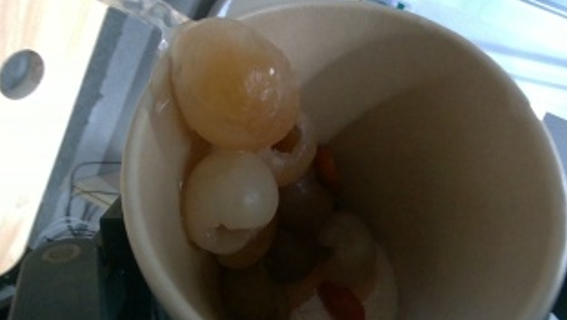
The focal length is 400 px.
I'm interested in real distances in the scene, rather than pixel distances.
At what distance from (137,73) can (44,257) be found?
1.739 meters

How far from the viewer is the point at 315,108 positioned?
12.1 centimetres

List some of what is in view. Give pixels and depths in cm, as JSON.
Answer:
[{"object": "cup", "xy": [462, 202], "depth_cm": 9.5}]

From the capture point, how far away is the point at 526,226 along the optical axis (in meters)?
0.076

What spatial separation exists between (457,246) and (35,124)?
442mm

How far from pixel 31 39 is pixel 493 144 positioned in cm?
40.3

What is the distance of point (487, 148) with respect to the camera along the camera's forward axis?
88mm

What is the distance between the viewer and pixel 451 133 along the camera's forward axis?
0.096 m

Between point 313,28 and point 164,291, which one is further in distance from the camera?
point 313,28

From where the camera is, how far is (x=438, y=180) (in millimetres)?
105

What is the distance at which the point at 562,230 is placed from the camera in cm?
6.7

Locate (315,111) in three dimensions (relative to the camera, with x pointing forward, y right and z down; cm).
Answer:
(12.3, 1.0, -1.5)

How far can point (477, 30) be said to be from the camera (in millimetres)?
1474

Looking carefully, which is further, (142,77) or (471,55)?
(142,77)

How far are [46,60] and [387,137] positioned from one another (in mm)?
387

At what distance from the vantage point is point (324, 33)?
0.095 metres

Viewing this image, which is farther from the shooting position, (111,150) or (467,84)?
(111,150)

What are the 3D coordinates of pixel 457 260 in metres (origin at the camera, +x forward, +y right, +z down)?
(0.095, 0.041, 0.024)
